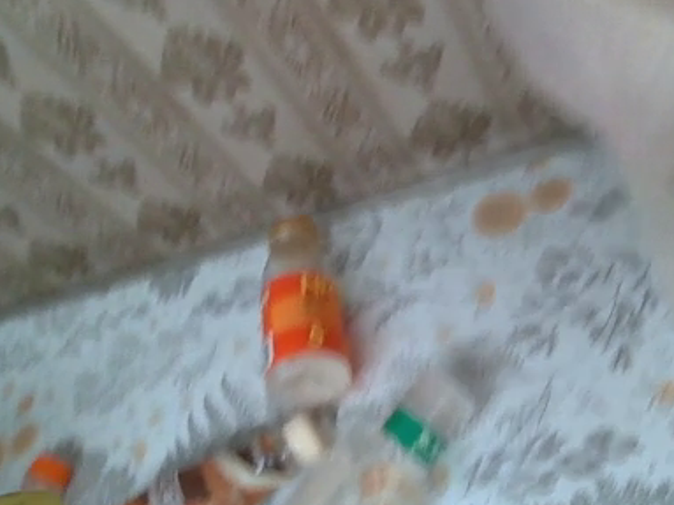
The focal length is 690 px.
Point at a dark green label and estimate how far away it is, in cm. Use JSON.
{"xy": [419, 440], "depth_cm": 39.5}
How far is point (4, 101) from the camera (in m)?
0.525
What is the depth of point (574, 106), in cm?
20.1
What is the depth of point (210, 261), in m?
0.627
